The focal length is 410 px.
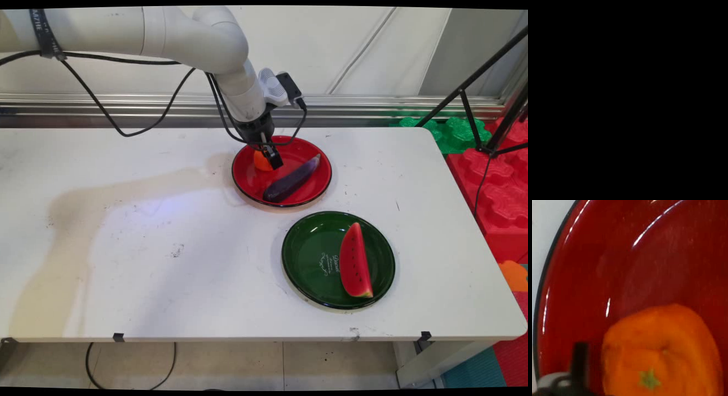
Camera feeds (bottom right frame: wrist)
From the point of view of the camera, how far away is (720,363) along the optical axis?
227 millimetres

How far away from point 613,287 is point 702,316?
0.05m

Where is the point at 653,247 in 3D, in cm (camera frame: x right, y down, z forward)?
(1.4, -2.9, 23.9)

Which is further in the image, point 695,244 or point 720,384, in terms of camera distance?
point 695,244

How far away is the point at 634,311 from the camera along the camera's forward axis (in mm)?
241

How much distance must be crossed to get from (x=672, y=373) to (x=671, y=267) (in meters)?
0.06

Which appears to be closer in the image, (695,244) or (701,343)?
(701,343)

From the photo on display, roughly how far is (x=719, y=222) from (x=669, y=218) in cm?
2.8

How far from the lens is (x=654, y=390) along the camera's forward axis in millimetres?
206

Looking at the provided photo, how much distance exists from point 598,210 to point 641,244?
0.03 metres

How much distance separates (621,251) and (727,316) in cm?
6.9

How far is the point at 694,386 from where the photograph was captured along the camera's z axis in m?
0.20

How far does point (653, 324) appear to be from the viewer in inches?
8.35

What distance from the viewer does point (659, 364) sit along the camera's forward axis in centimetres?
20.7

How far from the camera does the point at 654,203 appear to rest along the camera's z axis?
235 millimetres

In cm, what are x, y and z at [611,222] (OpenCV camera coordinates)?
(-1.0, -4.3, 23.1)

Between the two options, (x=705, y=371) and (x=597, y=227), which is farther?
(x=597, y=227)

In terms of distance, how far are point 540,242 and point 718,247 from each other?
0.11 m

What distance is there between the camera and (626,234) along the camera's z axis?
23.7 cm

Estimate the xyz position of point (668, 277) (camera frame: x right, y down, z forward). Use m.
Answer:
(0.022, -0.012, 0.239)

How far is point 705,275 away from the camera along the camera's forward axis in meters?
0.24
